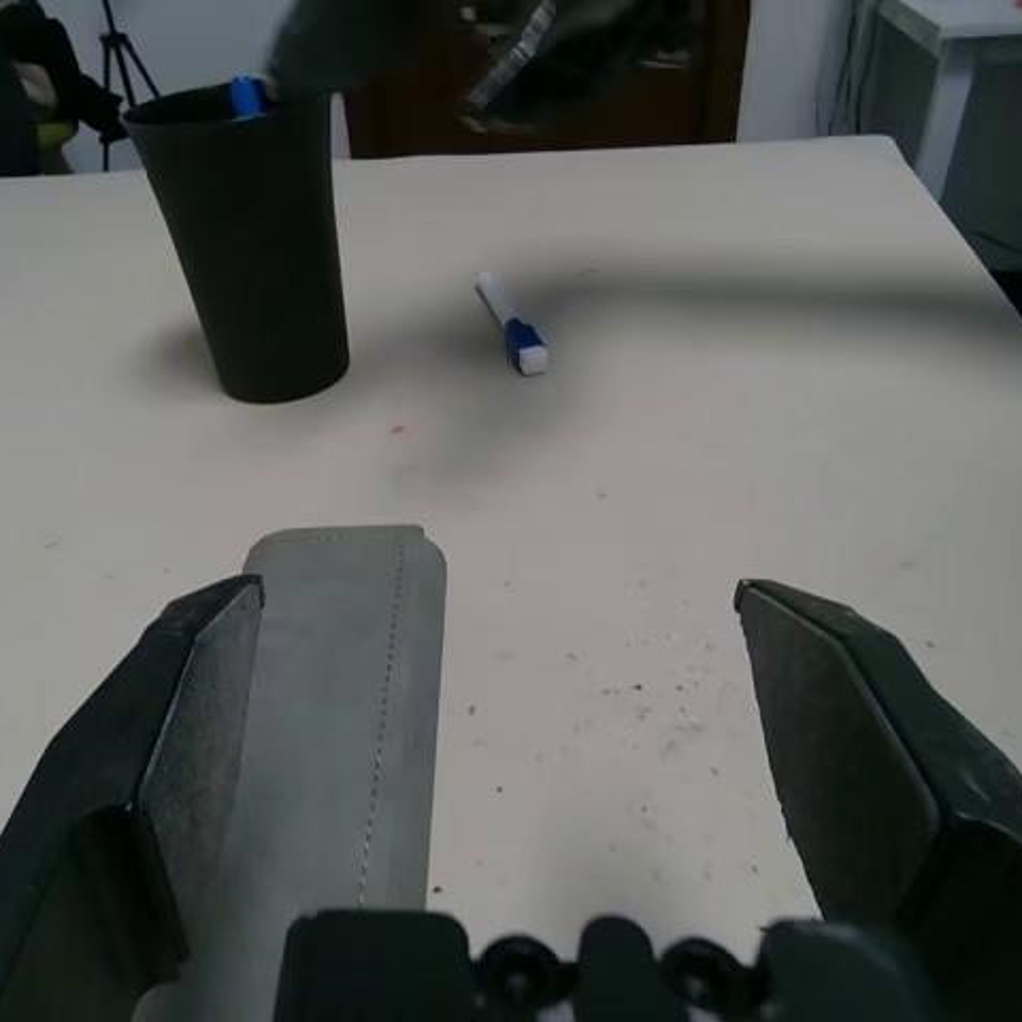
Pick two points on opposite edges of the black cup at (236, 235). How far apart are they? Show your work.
Physical size ~ 13.7 cm
Edges: (226, 84), (248, 400)
Apparent size = sqrt((248 - 226)**2 + (400 - 84)**2) = 317 px
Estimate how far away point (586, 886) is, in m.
0.179
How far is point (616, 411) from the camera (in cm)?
33.6
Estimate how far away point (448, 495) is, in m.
0.300
